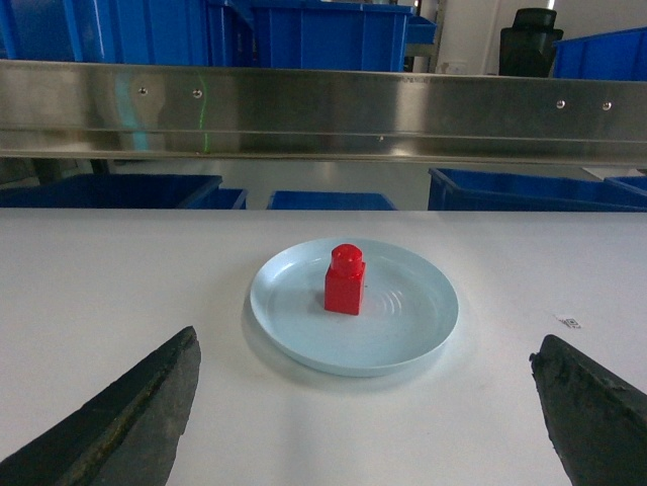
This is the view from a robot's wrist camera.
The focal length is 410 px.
Q1. how far is the red block at (345, 275) in front of gripper along the direction its pointing
Report lengths in mm. Tell me briefly.
A1. 211 mm more.

Q2. Give me the side offset to the blue plate at (407, 316), measured from the fingertips. Report lengths in mm. Tell me briefly.
A2. Around 56 mm right.

Q3. find the forward offset of the blue plate at (407, 316) from the fingertips along the tool axis
Report lengths in mm. Tell me briefly.
A3. Approximately 206 mm.

